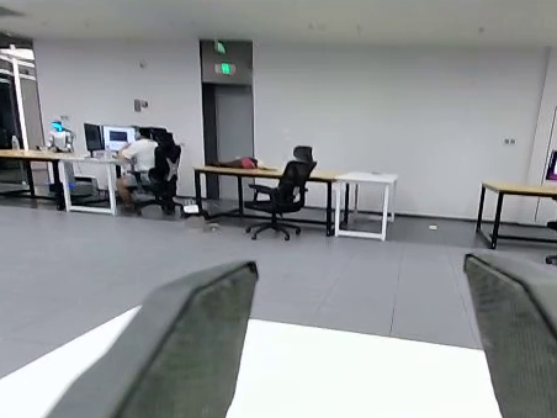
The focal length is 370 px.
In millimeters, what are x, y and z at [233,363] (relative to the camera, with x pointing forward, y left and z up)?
(86, 10, -36)

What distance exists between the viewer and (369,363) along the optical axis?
52.4 centimetres

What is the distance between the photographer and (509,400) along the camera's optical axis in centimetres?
6.5

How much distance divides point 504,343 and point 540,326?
0.014m

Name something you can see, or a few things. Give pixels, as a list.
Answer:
- green sign (222, 49)

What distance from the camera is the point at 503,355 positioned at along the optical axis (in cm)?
6.9

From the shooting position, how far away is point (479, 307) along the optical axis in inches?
3.22

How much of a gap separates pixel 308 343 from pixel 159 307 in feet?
1.821

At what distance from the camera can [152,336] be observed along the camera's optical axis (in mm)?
63

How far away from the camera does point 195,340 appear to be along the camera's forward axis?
0.070 metres

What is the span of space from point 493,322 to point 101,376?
7.5cm

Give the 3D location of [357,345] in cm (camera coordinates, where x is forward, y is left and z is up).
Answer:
(57.4, -12.8, -22.3)

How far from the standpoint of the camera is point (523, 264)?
0.241ft

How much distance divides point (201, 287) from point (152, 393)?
2.3cm

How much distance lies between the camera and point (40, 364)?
1.767ft
